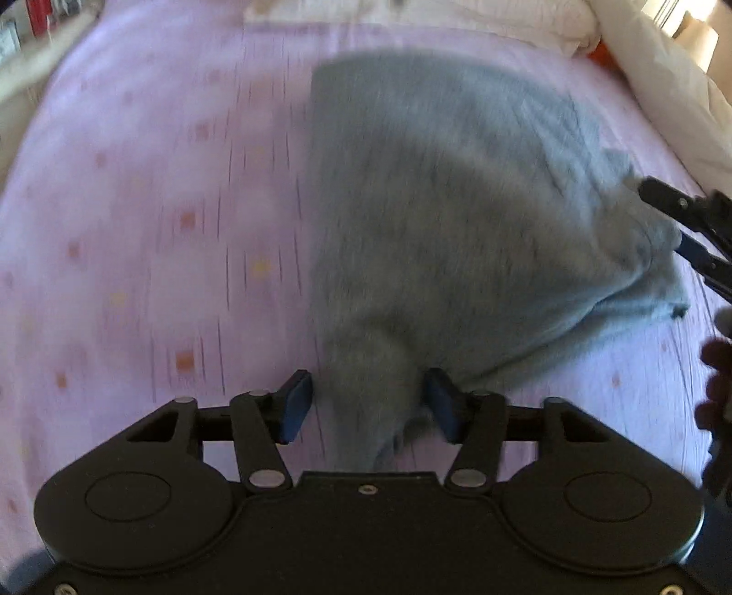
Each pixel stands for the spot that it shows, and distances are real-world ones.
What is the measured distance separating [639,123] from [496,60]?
30.6 centimetres

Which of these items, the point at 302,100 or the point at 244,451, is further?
the point at 302,100

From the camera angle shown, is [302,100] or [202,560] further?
[302,100]

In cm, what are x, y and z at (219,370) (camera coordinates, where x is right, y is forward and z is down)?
(-6.6, 13.7, 3.1)

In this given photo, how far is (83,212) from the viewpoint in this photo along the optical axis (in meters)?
0.152

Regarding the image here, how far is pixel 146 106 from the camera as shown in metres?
0.196

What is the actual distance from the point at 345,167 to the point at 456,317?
0.311 feet

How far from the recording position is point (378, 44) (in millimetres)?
274

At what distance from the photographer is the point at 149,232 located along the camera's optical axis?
15.6 centimetres

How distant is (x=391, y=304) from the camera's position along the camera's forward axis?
14.6 centimetres

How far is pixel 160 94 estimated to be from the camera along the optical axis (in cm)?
20.3

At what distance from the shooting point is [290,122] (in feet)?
0.675

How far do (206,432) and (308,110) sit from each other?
21.5 cm

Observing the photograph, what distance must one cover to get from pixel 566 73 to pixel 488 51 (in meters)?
0.155

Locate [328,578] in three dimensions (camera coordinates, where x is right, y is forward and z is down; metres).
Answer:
(-0.006, 0.037, 0.041)

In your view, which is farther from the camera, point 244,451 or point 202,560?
point 244,451

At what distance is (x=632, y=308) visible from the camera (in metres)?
0.184

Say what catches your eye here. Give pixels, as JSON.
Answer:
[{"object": "grey pants", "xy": [449, 220]}]
